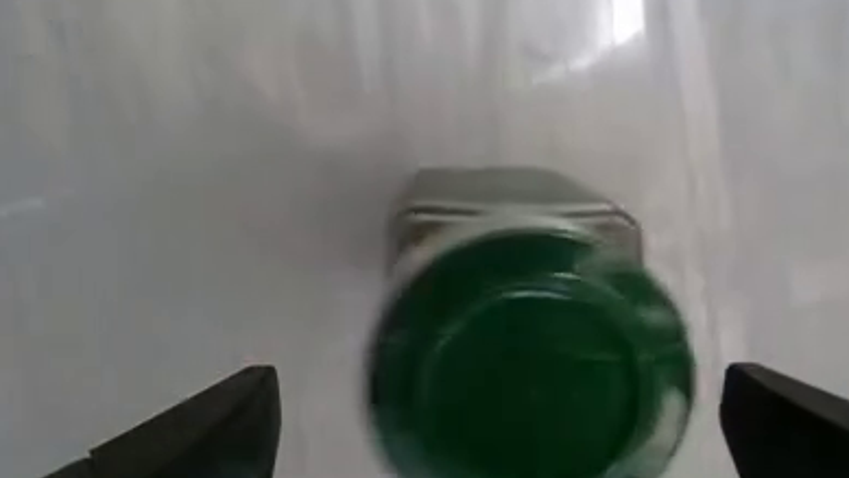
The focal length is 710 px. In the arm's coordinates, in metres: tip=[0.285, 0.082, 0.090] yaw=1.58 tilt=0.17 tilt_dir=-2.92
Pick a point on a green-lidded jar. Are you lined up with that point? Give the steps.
Green-lidded jar: pixel (559, 302)
Where the gripper would land: (509, 397)
Offset right in the picture ≈ 0.006 m
Offset up in the picture ≈ 0.017 m
Picture right, in the arm's axes = (cos(yaw), sin(yaw)) = (cos(1.58), sin(1.58)) = (-0.009, 1.000)
Picture up, in the arm's axes = (-sin(yaw), cos(yaw)) = (-1.000, -0.009)
Move = offset right × picture right + offset up × picture up = 0.006 × (-0.009, 1.000) + 0.017 × (-1.000, -0.009) = (-0.017, 0.006) m
Goal = tip + move = (0.285, 0.082) + (-0.017, 0.006) = (0.268, 0.088) m
Length of the move = √((-0.017)² + 0.006²) = 0.018 m
Lined up (within 0.02 m)? 0.018 < 0.02, so yes
